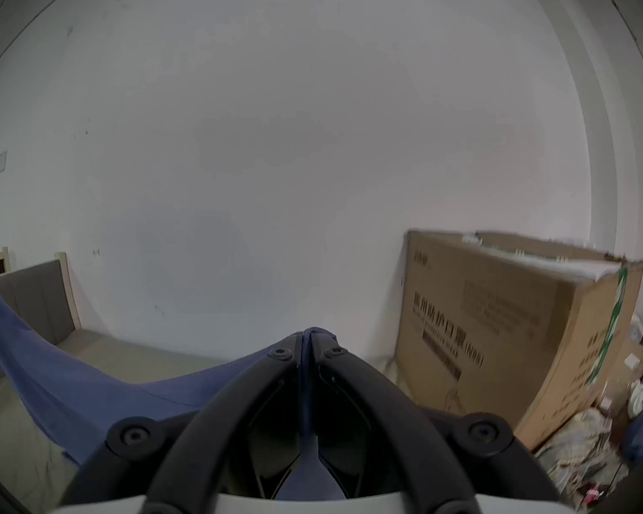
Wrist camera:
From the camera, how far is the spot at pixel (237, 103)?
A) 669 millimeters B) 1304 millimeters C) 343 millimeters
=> A) 669 millimeters
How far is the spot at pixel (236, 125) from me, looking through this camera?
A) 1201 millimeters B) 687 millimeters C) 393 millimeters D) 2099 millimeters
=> B) 687 millimeters
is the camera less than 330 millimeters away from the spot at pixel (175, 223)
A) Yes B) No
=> B) No
